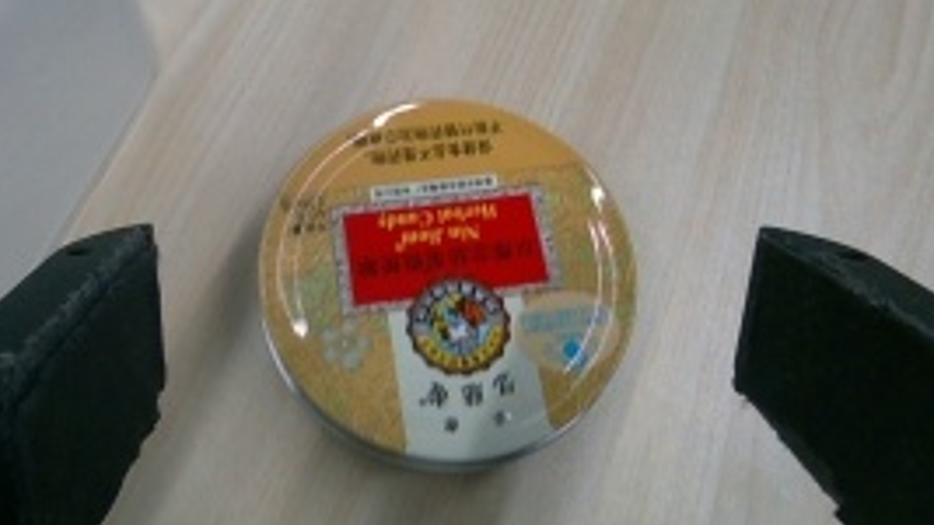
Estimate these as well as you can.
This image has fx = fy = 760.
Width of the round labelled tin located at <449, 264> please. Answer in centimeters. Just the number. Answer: 6.8
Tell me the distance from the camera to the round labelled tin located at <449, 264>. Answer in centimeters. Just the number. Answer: 14.0
